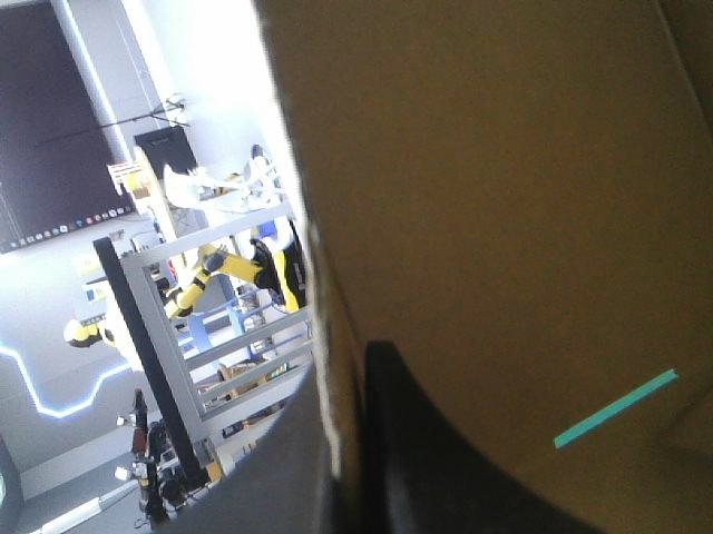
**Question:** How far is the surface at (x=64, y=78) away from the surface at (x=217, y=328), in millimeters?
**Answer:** roughly 2664 mm

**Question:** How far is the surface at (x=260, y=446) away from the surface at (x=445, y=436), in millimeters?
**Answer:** roughly 26 mm

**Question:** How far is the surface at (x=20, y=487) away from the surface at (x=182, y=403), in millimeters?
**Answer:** roughly 4028 mm

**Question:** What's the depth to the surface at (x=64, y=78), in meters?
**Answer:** 5.017 m, roughly.

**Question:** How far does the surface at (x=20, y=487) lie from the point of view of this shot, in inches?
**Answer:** It's roughly 195.0 in from the lens.

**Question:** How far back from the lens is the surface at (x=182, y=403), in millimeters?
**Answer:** Looks like 2074 mm.

